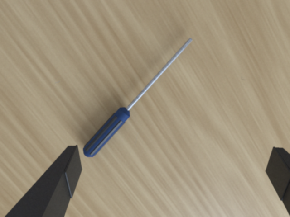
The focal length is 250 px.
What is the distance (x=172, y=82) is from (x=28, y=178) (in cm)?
16.0

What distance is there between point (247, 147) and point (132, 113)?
12.0 centimetres

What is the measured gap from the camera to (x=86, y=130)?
226 mm

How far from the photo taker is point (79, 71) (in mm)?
214

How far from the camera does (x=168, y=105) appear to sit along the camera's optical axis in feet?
0.747

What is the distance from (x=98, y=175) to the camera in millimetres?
238

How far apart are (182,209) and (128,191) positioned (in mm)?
61

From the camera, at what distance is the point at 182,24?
0.696 feet

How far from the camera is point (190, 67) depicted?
221 millimetres

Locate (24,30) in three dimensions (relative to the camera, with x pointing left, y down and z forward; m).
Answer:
(0.098, -0.063, 0.203)

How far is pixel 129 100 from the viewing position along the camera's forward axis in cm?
22.4

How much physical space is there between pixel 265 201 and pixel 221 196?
0.051 m

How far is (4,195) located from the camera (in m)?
0.234

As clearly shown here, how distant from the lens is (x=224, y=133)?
23.9 centimetres

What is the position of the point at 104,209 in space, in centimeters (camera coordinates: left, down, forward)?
(4.0, 10.0, 24.6)

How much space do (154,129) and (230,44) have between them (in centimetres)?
10.4

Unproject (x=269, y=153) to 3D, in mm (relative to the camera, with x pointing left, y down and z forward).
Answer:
(-127, 46, 248)

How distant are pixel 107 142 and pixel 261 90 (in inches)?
6.05
